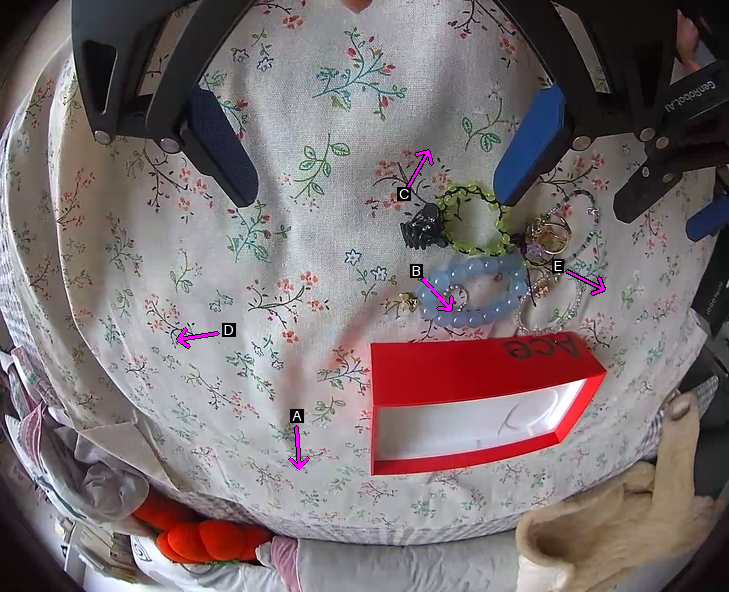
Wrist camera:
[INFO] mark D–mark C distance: 23.6 centimetres
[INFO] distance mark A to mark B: 31.1 centimetres
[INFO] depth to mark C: 13.1 centimetres
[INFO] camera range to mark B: 17.9 centimetres
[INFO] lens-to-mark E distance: 17.9 centimetres
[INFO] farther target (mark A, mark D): mark A
